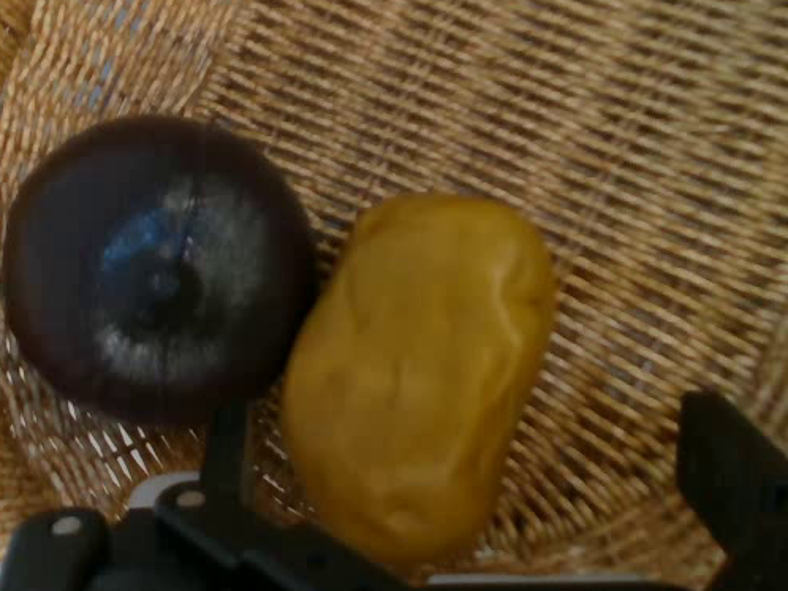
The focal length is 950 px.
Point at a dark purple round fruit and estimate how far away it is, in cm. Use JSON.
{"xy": [154, 268], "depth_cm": 22.3}
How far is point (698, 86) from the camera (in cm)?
25.7
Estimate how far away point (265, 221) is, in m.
0.234
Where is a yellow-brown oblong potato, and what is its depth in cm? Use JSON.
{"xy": [415, 369], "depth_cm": 22.1}
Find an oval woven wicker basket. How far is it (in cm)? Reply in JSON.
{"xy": [598, 35], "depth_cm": 26.5}
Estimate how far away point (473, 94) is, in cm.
27.5
